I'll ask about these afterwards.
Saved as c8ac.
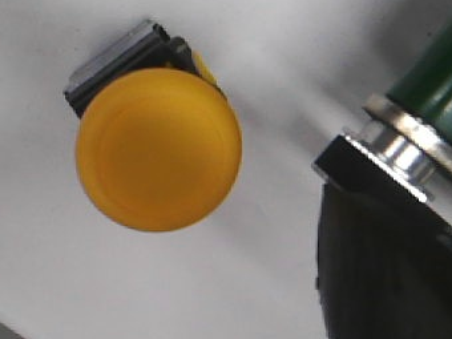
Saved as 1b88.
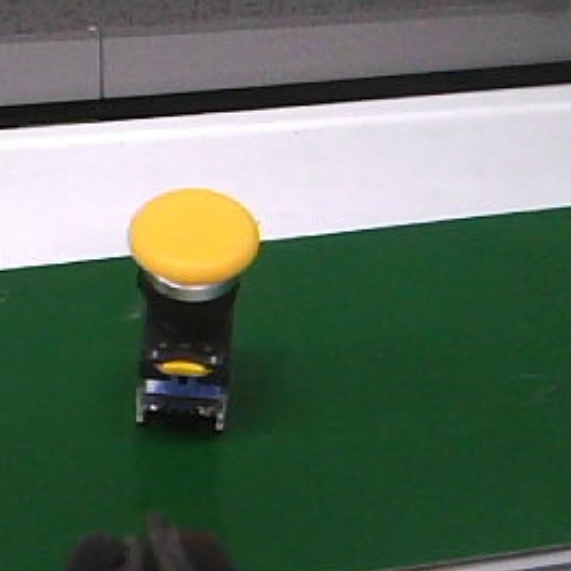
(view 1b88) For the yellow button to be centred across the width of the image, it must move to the right.
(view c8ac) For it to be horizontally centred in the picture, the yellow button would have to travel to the right.
